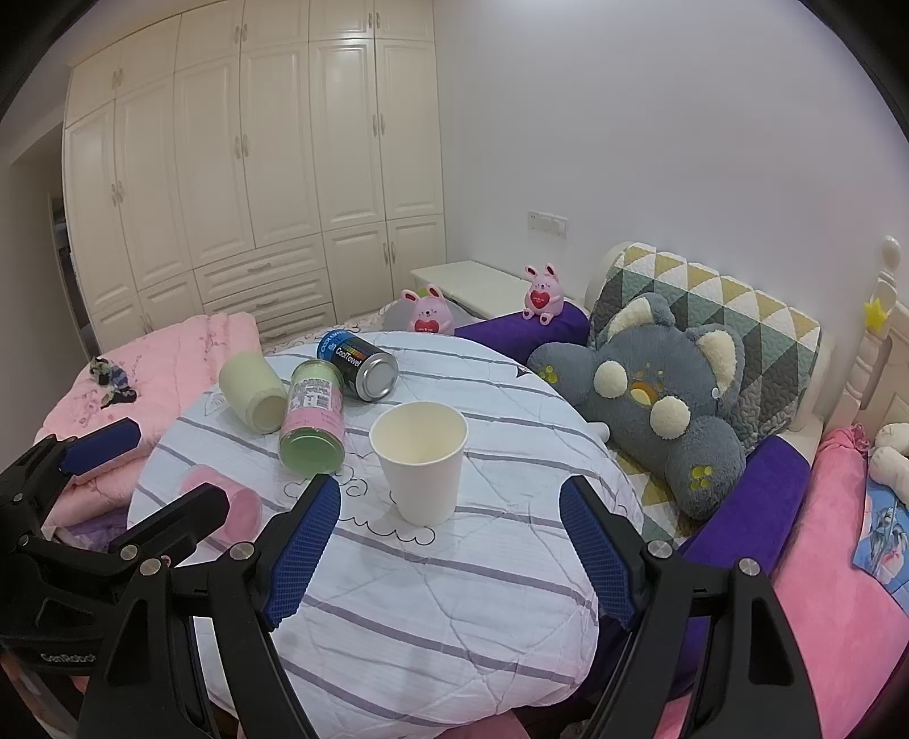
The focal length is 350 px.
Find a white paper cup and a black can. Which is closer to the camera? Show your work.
White paper cup: at (418, 442), depth ≈ 29.5 cm
Black can: at (367, 368), depth ≈ 40.8 cm
Comparison: 29.5 < 40.8
Closer to the camera: white paper cup
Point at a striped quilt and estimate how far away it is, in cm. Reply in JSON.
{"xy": [418, 632], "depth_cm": 19.9}
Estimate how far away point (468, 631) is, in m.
0.20
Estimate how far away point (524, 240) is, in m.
1.51
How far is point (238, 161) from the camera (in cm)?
132.8
